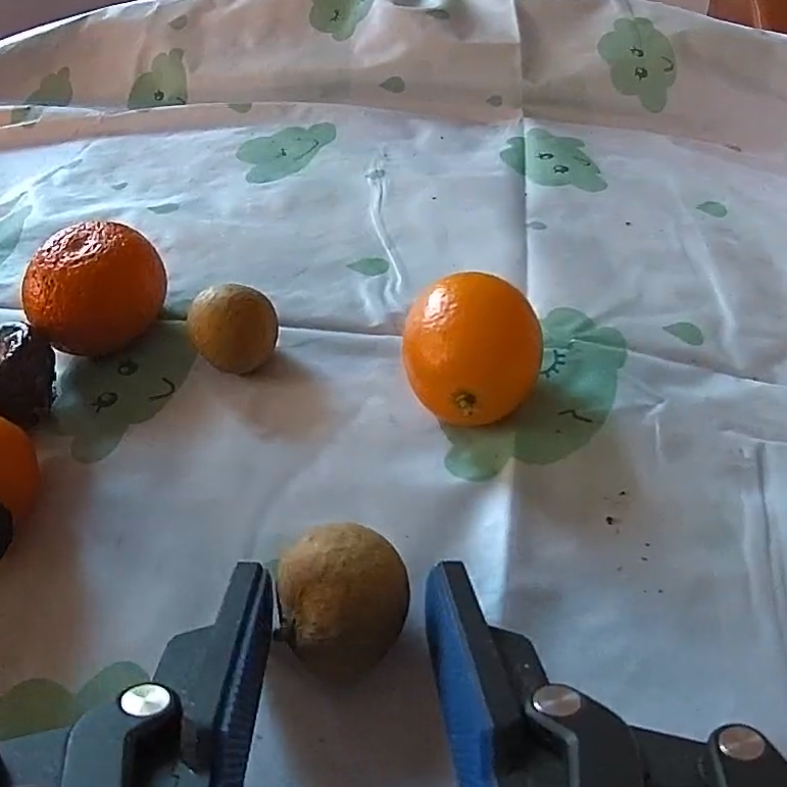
Tell me how wide the tangerine at <475, 349> is.
Answer:
3.4 centimetres
Roughly how far is the dark wrinkled fruit at <9, 373> from the small brown fruit at <344, 580> in the actual scene?
Answer:
11.3 centimetres
the small brown fruit at <344, 580>, width
Answer:
2.3 centimetres
Which is at less depth: the tangerine at <475, 349> or the small brown fruit at <344, 580>?
Answer:
the small brown fruit
